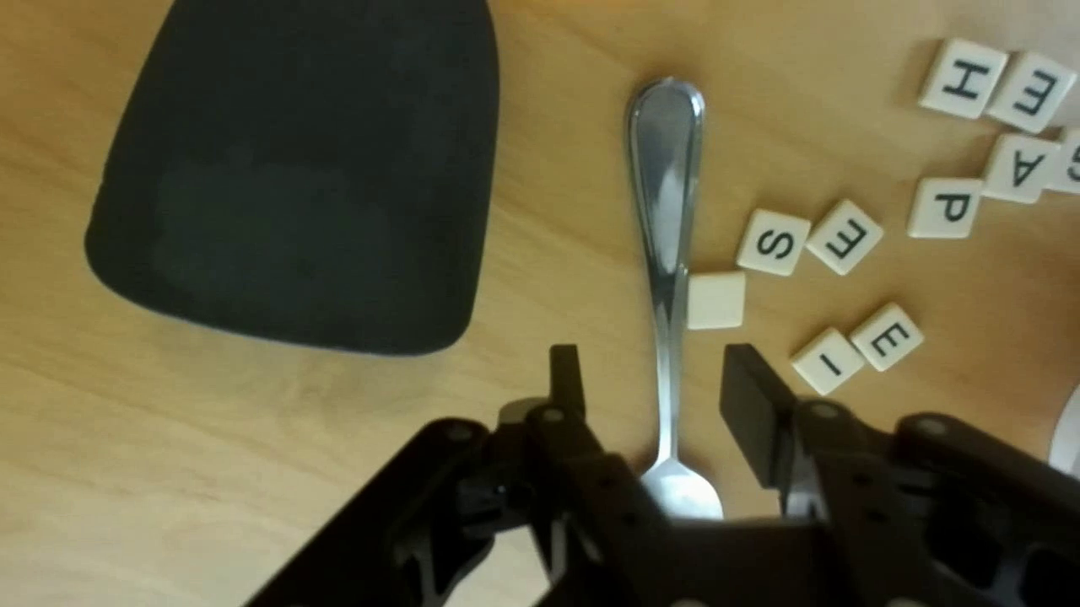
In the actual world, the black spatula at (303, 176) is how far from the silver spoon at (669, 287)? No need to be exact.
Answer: 11 cm
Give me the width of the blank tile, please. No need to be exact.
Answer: 2 cm
